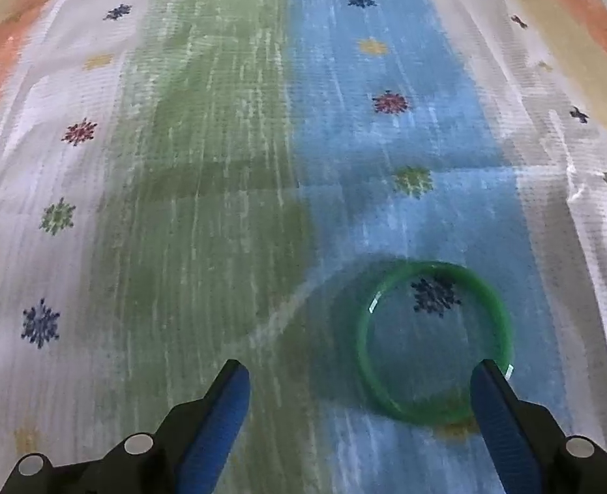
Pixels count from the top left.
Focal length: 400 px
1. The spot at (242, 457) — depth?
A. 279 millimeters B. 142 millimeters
B. 142 millimeters
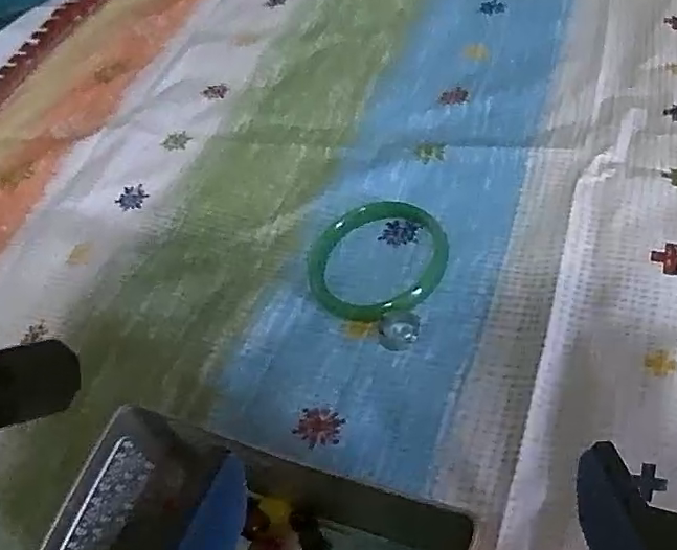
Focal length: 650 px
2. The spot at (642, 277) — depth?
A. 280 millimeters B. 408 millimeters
A. 280 millimeters
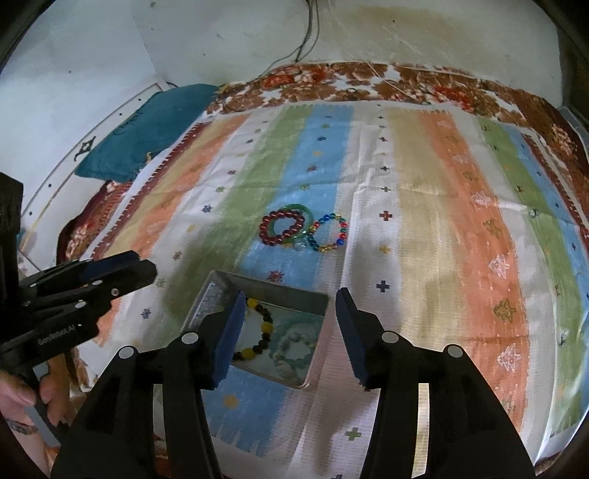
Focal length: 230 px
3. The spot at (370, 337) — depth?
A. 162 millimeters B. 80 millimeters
B. 80 millimeters
